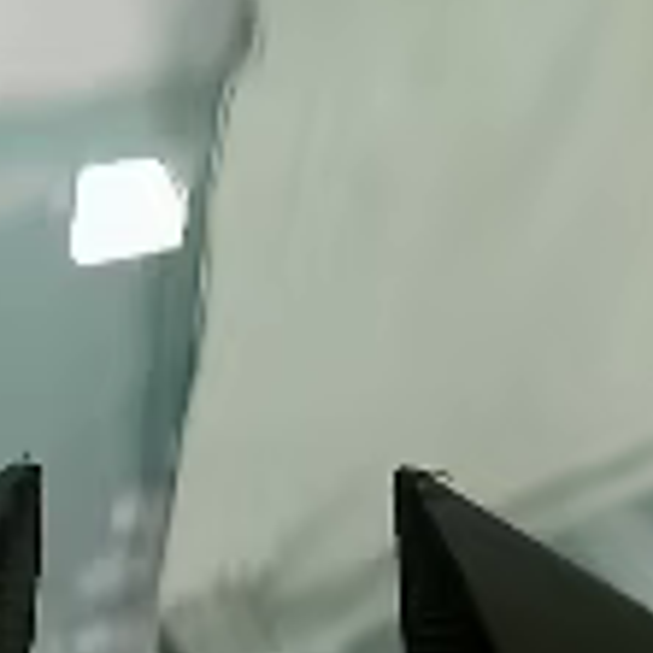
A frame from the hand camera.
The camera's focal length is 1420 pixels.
Input: Depth to pixel (602, 514), please.
Output: 0.404 meters
Input: Tell me the distance from the viewpoint to pixel (320, 185).
Output: 0.264 meters
Input: Using depth, how far is pixel (602, 514) from pixel (220, 208)?
Output: 0.194 meters
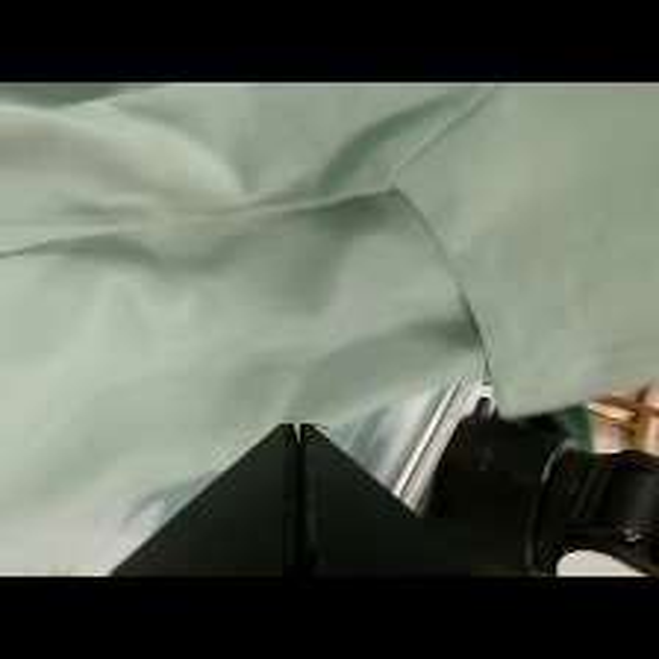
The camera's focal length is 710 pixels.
Input: Depth to pixel (116, 469), please.
Output: 0.271 meters
Input: Tell me the distance from the viewpoint to pixel (348, 428).
Output: 0.407 meters
Input: Using depth, how far is pixel (69, 369) from pixel (445, 436)?
Output: 0.323 meters
